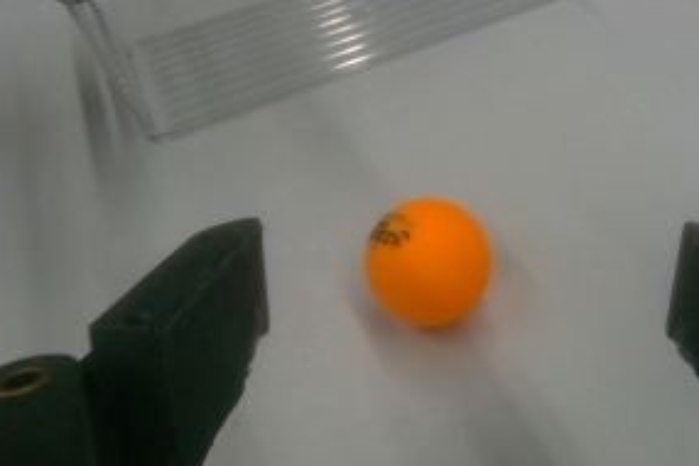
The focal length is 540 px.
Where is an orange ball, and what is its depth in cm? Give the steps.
Position in the image: (427, 253)
Edge pixels: (371, 234), (481, 289)
Apparent size = sqrt((481 - 371)^2 + (289 - 234)^2) = 123 px
Actual size: about 3.7 cm
Depth = focal length * actual size / apparent size = 540 * 3.7 / 123 = 16.2 cm
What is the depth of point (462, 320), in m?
0.182
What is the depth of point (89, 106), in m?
0.268
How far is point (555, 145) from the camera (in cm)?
23.0
